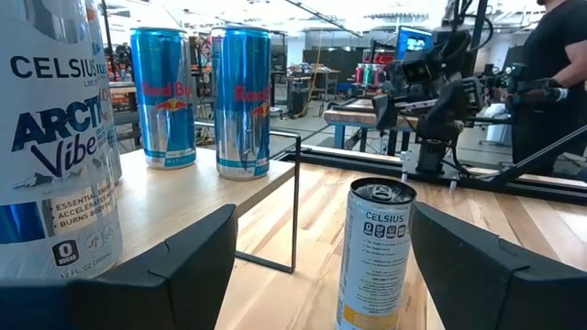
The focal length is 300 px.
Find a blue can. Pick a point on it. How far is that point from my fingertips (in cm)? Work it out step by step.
Where the fingertips would meet: at (322, 219), depth ≈ 11.0 cm
Blue can: at (241, 44), depth ≈ 24.8 cm
Ahead = object depth − fingertip depth = 24.8 − 11.0 = 13.8 cm
Right of the fingertips ≈ -5.5 cm
Down from the fingertips ≈ -12.2 cm
Distance = √(ahead² + right² + down²) = √(13.8² + (-5.5)² + (-12.2)²) = 19.2 cm
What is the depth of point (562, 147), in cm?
61.5
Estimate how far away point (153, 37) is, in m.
0.272
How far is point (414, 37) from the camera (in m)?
3.201
